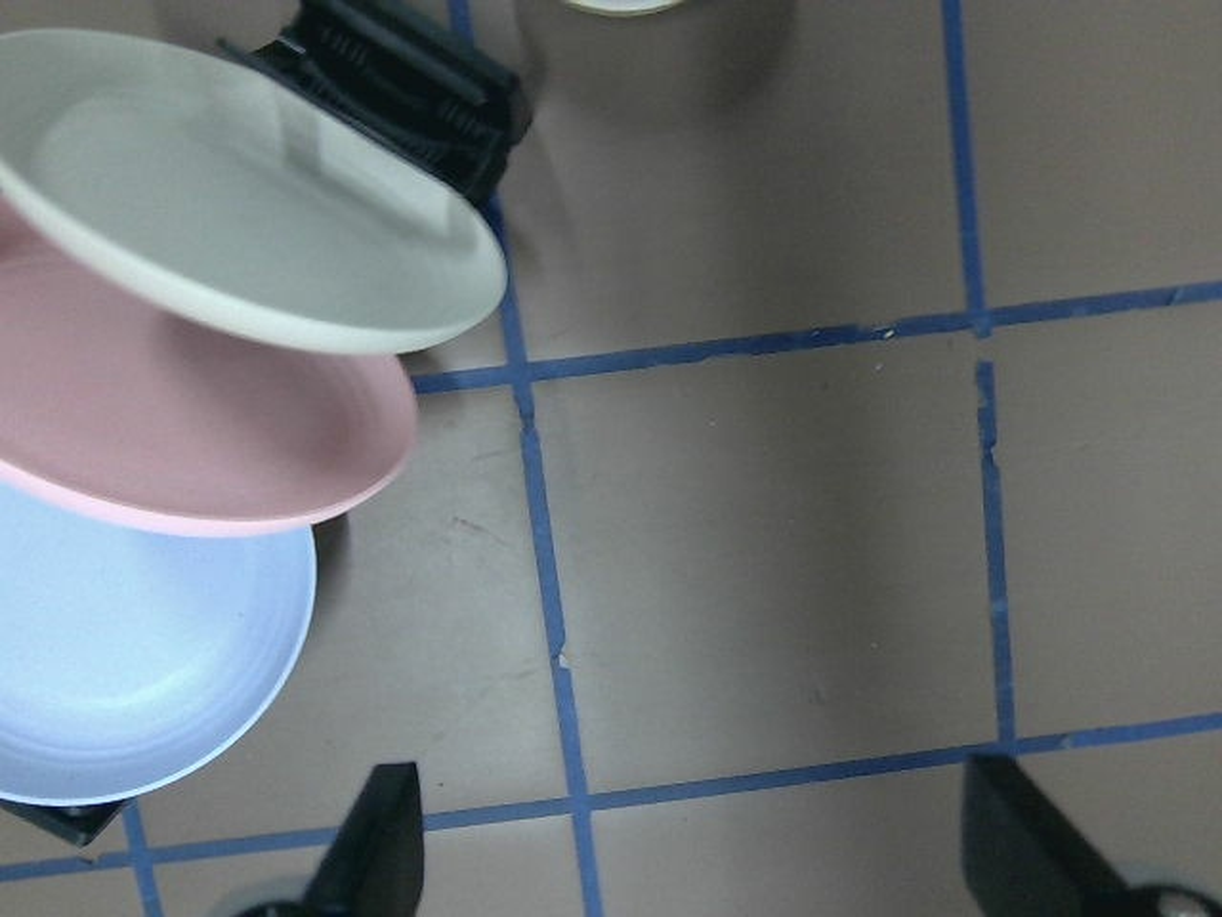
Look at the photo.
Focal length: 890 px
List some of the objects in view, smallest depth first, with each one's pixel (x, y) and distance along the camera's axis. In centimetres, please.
pink plate: [115, 407], 33.1 cm
white plate: [205, 188], 34.3 cm
black plastic dish rack: [424, 94], 40.6 cm
white plate: [130, 660], 44.1 cm

